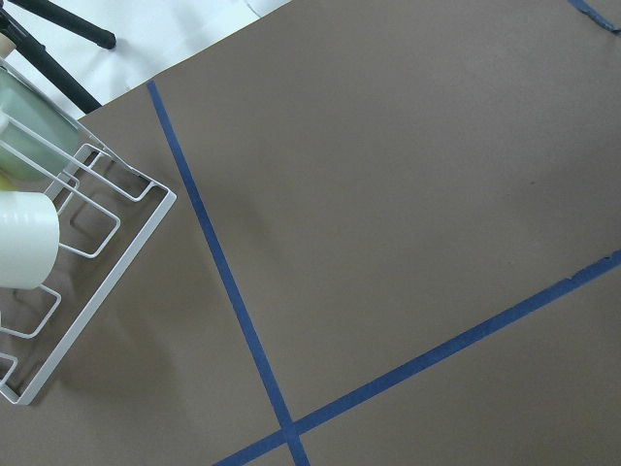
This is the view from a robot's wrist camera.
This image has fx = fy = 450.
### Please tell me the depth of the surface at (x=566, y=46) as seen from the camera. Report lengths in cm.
40cm

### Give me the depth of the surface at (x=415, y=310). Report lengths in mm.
345mm

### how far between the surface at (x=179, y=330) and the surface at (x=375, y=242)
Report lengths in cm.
18cm

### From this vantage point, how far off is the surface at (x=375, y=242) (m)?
0.37m

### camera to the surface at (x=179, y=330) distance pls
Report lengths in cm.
38cm

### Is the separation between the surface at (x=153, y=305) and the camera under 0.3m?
no

